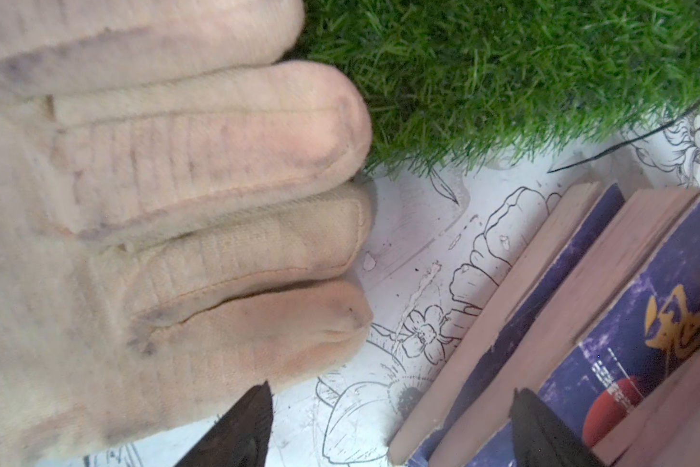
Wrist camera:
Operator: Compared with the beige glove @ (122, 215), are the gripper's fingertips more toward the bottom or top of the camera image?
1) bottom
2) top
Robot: 1
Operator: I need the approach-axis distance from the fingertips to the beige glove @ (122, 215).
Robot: 1.7 cm.
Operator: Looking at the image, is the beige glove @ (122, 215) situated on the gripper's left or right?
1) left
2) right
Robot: 1
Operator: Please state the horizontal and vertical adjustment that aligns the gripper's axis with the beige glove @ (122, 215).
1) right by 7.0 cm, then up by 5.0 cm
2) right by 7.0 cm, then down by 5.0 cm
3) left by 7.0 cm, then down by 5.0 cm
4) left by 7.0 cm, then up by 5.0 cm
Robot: 4
